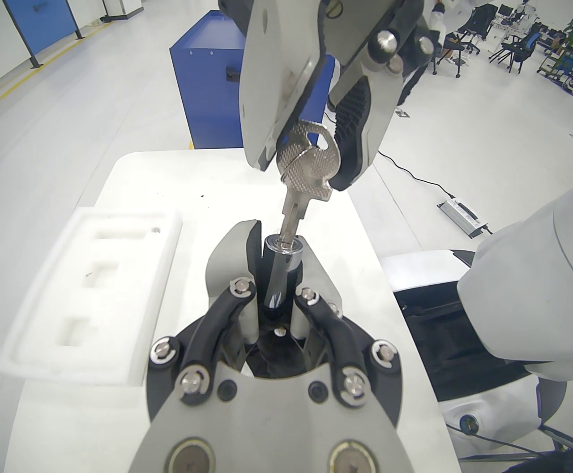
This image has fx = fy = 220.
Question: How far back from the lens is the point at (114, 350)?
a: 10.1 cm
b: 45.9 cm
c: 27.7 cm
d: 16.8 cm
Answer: c: 27.7 cm

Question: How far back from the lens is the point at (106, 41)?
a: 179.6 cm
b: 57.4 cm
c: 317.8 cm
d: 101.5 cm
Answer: c: 317.8 cm

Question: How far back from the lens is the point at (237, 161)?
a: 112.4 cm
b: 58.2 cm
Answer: b: 58.2 cm

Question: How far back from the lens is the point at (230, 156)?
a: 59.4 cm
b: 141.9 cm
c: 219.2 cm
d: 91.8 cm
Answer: a: 59.4 cm

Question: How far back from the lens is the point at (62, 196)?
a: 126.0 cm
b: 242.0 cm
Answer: a: 126.0 cm

